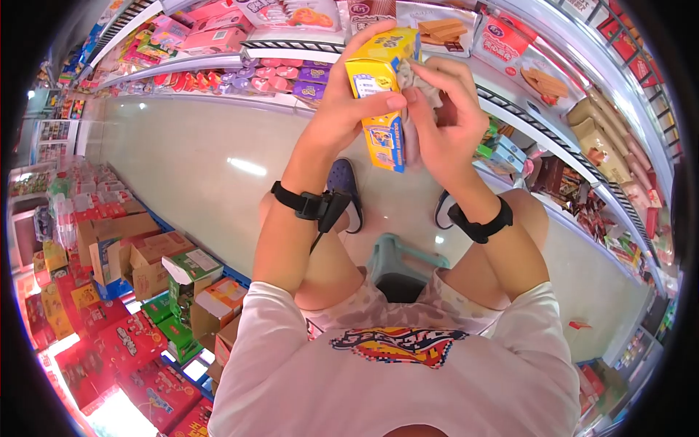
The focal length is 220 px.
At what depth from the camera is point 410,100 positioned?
0.190 meters

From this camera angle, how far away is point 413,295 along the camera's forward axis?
59.5 cm

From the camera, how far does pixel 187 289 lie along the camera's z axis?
0.955m

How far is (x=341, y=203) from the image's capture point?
1.078ft

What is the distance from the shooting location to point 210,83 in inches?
26.45

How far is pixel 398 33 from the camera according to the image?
0.179 m

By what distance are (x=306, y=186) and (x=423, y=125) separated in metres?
0.160

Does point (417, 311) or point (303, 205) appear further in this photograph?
point (417, 311)

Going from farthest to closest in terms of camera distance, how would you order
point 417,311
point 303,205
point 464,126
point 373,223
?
point 373,223 > point 417,311 > point 303,205 > point 464,126

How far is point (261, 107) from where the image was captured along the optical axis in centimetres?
77.2

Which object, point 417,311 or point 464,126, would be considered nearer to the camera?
point 464,126

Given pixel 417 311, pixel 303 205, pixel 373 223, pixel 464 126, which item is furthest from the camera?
pixel 373 223

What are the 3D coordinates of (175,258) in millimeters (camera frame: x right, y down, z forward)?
(-861, 218, 852)

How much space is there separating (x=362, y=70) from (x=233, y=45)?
1.453ft

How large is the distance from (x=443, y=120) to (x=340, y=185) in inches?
25.74

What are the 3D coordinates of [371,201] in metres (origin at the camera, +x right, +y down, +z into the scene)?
(0.095, -0.054, 0.894)

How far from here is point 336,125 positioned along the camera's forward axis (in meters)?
0.225

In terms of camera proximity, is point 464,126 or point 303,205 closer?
point 464,126

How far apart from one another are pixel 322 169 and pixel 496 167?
0.559 meters

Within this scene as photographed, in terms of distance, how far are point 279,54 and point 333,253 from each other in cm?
43.8

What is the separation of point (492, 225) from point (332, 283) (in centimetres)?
28.4

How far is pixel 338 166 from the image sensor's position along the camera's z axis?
84.3cm

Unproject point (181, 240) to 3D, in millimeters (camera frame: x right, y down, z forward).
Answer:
(-957, 145, 1015)
